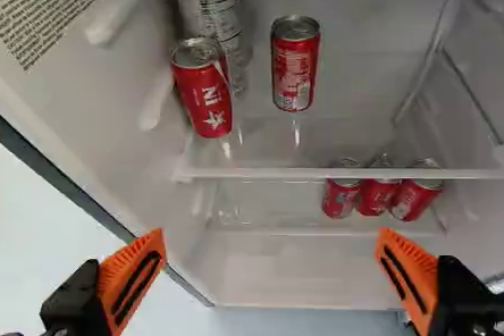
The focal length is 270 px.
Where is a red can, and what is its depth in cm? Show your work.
Pixel: (295, 68)
Endpoints: (295, 16), (295, 111)
Size in pixels = 111 - 16 = 95 px
Physical size ≈ 11.0 cm
Distance = focal length · physical size / size in pixels = 270 · 11.0 / 95 = 31.3 cm
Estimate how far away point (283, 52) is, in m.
0.303
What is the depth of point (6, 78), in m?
0.126
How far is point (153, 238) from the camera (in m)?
0.166
